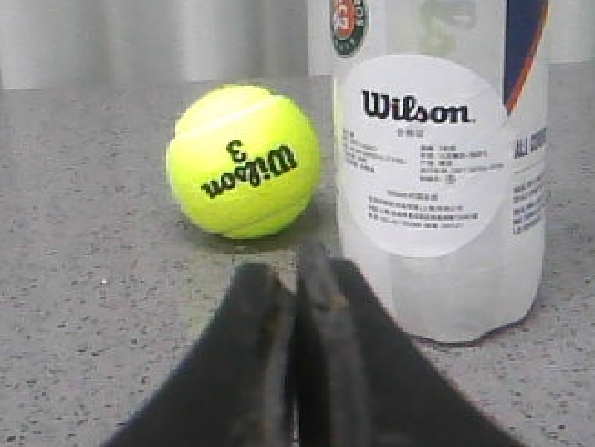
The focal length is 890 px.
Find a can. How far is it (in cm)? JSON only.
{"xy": [437, 28], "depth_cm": 27.6}
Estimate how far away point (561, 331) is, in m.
0.32
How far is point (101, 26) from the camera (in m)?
0.70
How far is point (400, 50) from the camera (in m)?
0.28
